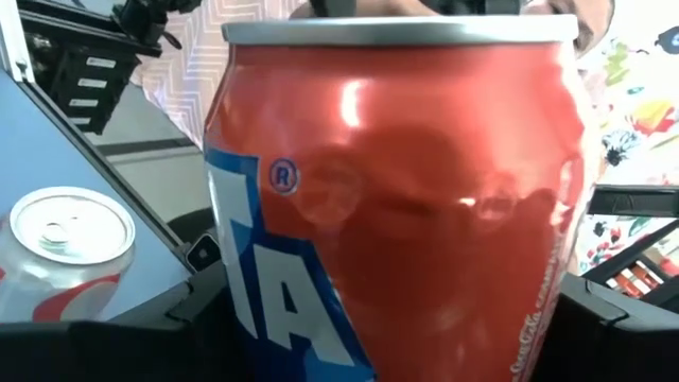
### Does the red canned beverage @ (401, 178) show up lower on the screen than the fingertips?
No

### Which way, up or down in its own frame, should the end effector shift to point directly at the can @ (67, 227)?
Down

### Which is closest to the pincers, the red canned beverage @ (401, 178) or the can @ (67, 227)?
The red canned beverage

